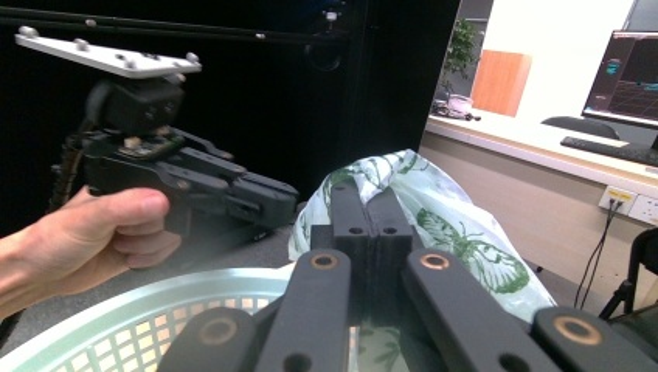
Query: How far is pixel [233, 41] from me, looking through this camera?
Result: 124.5 centimeters
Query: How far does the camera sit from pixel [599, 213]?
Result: 124.7 centimeters
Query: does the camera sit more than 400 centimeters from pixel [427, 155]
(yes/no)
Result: No
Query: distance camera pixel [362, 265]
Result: 8.1 centimeters
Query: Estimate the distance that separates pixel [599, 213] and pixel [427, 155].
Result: 76.7 centimeters
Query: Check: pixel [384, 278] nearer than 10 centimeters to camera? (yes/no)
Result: Yes
